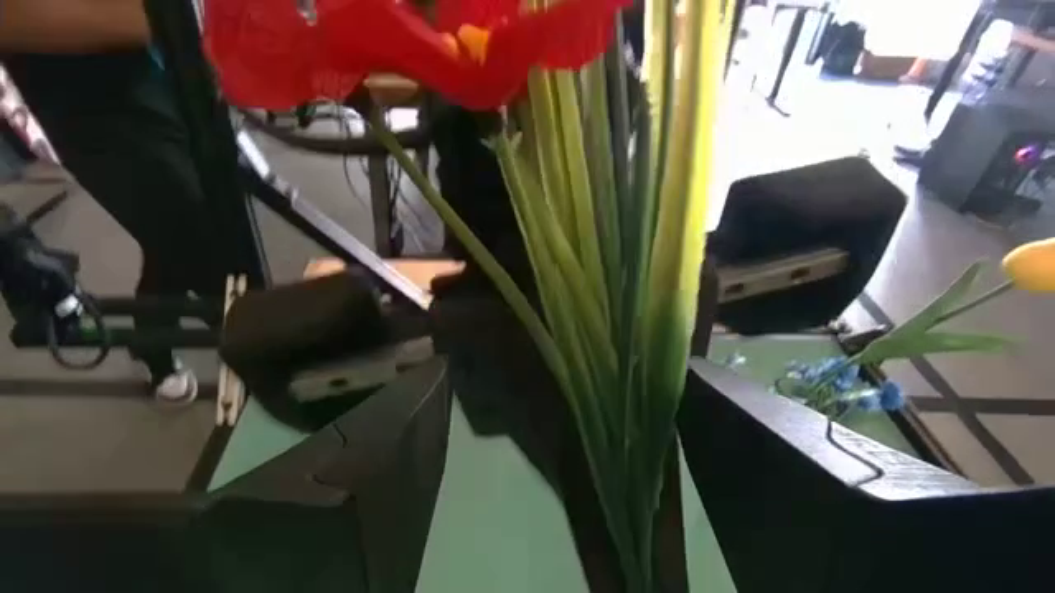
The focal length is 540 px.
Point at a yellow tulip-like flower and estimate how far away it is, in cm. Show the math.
Pixel: (1027, 264)
Edges: (1028, 242), (1028, 289)
Span in pixels = 289 - 242 = 47 px
Real span: about 3.2 cm
Distance = focal length * real span / span in pixels = 540 * 3.2 / 47 = 36.8 cm
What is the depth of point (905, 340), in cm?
40.7
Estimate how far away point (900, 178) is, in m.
3.25
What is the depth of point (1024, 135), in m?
2.70
